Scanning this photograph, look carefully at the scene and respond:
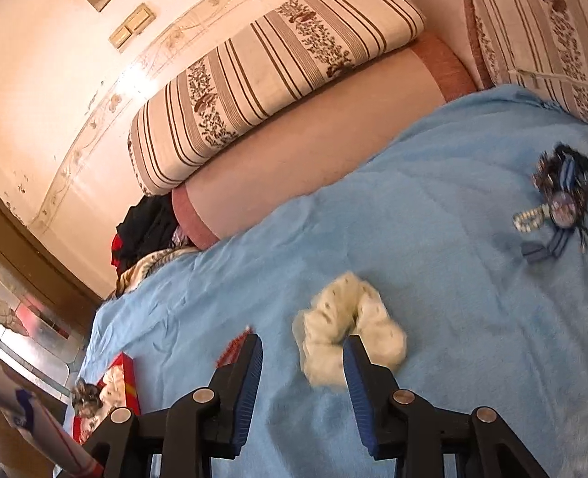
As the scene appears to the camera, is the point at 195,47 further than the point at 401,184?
Yes

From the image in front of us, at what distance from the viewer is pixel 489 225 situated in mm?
258

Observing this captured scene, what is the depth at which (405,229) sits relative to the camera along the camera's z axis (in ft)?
1.107

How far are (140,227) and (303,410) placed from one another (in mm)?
813

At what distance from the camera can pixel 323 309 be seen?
0.276m

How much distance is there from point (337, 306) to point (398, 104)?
0.449 m

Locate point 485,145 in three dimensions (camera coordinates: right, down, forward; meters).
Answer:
(0.287, -0.152, 0.342)

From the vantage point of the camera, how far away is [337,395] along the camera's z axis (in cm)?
23.4

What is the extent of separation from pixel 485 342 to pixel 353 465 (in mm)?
150

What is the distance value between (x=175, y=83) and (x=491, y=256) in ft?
2.509

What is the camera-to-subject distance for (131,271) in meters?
0.797

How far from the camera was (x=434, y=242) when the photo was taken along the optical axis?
293 millimetres

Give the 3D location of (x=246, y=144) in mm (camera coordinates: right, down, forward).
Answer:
(-104, -208, 591)

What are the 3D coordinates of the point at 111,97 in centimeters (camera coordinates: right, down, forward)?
(-62.6, -50.6, 73.4)

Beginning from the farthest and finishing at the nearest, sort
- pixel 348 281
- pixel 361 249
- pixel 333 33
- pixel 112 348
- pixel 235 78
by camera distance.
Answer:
pixel 112 348
pixel 235 78
pixel 333 33
pixel 361 249
pixel 348 281

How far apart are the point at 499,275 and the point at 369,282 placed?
0.146m

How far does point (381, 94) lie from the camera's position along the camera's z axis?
50.3 cm

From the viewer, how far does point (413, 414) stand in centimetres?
6.3

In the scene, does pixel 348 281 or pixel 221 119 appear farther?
pixel 221 119

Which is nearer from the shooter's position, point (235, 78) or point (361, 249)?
point (361, 249)

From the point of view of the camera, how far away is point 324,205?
497 mm

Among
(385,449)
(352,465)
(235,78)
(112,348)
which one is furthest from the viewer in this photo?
(112,348)

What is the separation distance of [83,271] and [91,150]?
0.665 m
